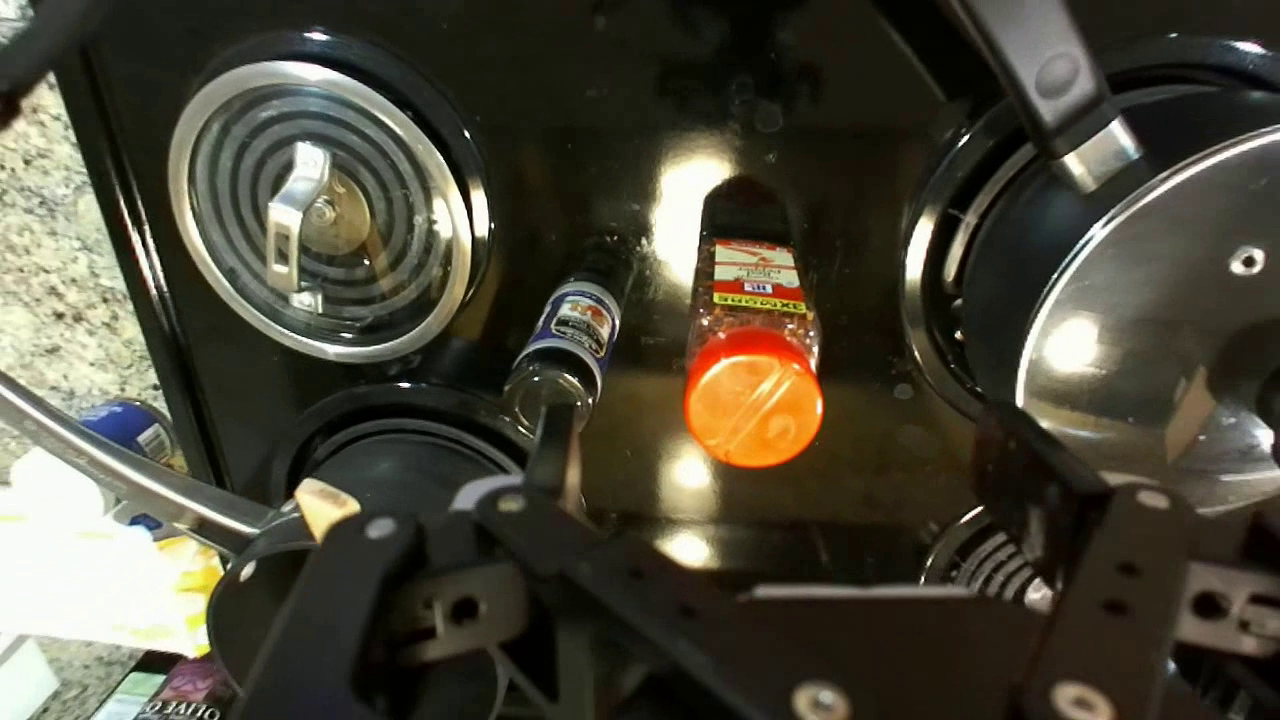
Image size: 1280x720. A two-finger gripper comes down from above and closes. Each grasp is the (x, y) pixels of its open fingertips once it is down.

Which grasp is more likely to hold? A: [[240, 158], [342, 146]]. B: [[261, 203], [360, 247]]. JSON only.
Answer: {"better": "B", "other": "slips"}

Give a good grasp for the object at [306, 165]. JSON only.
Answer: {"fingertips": [[261, 223], [360, 219]]}

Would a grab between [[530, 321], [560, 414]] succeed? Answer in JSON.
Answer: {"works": true}

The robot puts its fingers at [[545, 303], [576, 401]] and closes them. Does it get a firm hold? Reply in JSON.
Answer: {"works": true}

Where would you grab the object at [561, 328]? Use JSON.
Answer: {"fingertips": [[488, 397], [620, 330]]}

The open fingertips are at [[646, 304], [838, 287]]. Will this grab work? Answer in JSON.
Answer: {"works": false, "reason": "slips"}

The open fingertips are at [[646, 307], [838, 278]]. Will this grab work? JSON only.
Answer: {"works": false, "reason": "slips"}

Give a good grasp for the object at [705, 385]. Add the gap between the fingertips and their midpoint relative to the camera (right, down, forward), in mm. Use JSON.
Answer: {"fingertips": [[659, 383], [842, 364]], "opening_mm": 73, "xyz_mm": [42, 5, 292]}

